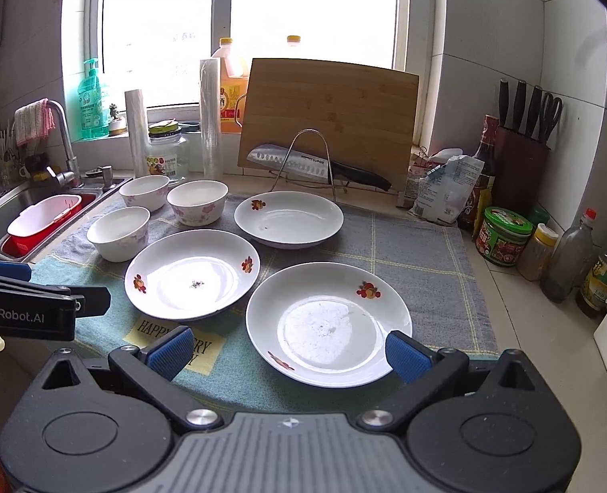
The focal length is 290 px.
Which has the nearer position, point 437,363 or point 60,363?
point 60,363

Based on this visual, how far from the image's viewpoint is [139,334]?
0.988 ft

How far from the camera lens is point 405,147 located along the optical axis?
1.800 feet

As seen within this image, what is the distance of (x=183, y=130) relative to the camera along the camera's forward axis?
68.0 centimetres

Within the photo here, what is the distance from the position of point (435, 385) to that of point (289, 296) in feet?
0.97

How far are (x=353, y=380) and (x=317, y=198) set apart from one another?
364mm

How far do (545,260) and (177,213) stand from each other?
658mm

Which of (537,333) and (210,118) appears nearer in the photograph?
(537,333)

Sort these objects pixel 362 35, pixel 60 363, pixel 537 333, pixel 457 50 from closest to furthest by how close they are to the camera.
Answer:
pixel 60 363, pixel 537 333, pixel 457 50, pixel 362 35

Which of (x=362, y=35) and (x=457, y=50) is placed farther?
(x=362, y=35)

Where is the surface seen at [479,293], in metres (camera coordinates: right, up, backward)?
(0.271, -0.068, -0.394)

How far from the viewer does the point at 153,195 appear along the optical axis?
0.51m

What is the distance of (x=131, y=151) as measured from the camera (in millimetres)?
652

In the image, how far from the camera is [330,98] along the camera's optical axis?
55.0 centimetres

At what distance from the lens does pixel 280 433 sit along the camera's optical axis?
0.05m

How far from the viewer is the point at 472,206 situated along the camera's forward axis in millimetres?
532

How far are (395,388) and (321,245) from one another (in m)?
0.27

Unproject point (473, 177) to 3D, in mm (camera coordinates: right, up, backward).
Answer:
(328, 135, -498)

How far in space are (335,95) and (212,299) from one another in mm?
457

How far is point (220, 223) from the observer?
518mm

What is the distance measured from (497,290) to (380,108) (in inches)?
15.88

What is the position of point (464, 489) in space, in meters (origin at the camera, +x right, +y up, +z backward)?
(0.027, -0.039, -0.031)

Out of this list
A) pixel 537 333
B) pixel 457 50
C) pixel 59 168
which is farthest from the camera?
pixel 59 168
